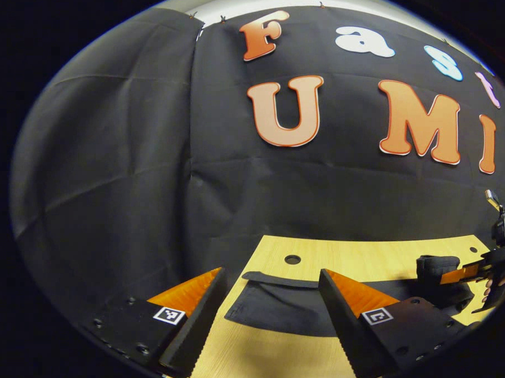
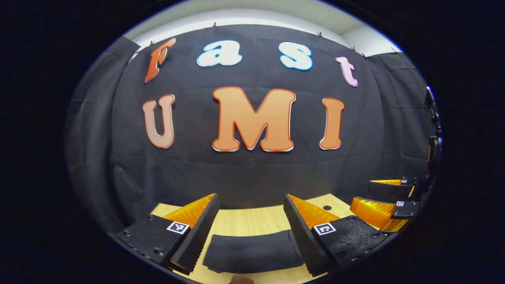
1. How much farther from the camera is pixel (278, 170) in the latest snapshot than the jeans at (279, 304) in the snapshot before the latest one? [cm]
18.3 centimetres
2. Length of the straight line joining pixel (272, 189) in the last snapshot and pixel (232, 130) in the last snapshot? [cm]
36.8 centimetres
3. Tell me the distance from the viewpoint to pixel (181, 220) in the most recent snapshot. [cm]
6.7 centimetres
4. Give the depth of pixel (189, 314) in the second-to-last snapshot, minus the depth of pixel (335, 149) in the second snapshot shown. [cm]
-47.5 centimetres
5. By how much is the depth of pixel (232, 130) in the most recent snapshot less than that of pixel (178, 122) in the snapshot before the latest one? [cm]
12.3 centimetres
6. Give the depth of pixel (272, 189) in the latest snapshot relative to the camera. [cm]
57.6 centimetres
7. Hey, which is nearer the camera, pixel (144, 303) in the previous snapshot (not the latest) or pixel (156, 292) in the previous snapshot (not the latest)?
pixel (144, 303) in the previous snapshot (not the latest)
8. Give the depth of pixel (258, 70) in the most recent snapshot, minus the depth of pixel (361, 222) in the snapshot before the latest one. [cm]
-15.4 centimetres
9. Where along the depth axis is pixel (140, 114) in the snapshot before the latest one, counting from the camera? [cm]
46.7 centimetres
